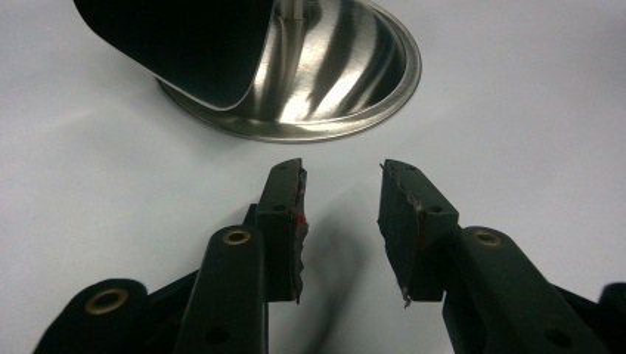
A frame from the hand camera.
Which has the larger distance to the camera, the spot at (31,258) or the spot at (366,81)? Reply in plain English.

The spot at (366,81) sits farther back.

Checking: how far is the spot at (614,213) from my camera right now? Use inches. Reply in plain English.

Around 5.4 inches.

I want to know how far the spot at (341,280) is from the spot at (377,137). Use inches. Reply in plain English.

About 2.8 inches apart.

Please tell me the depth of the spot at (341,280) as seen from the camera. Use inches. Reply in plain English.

Close to 4.4 inches.

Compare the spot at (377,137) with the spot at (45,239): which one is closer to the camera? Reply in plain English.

The spot at (45,239) is nearer the lens.

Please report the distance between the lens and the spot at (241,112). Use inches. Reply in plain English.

The camera is 5.7 inches from the spot at (241,112).

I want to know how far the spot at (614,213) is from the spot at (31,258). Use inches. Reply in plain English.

The distance is about 9.0 inches.

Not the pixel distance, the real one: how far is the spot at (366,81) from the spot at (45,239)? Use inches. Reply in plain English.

That's roughly 5.9 inches.

